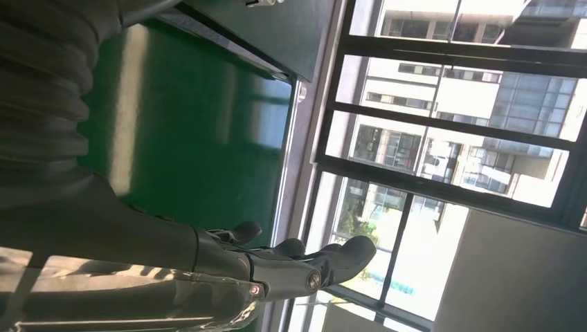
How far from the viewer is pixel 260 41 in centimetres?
59.6

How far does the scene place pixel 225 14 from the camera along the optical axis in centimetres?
47.7

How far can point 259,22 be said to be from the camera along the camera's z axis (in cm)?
57.9
